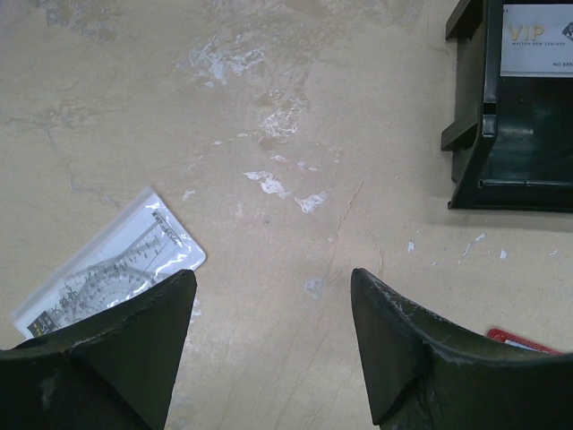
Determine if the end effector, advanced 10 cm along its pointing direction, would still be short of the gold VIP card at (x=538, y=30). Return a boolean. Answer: true
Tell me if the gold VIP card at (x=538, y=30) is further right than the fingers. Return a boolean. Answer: true
